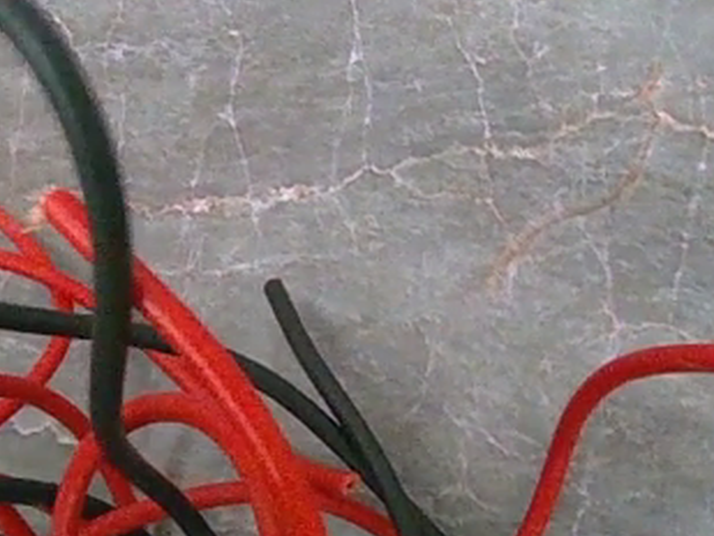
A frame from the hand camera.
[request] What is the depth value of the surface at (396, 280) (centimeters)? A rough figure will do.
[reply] 15
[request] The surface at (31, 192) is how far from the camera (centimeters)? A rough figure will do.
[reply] 17
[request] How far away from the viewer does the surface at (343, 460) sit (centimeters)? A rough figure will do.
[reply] 14
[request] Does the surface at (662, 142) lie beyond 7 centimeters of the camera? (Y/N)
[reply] Y
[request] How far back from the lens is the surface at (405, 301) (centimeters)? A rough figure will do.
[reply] 15
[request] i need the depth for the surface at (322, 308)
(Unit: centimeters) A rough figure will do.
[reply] 15
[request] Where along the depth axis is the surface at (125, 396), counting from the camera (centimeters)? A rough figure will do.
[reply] 15
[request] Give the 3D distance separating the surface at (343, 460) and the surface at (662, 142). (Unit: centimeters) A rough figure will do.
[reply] 7
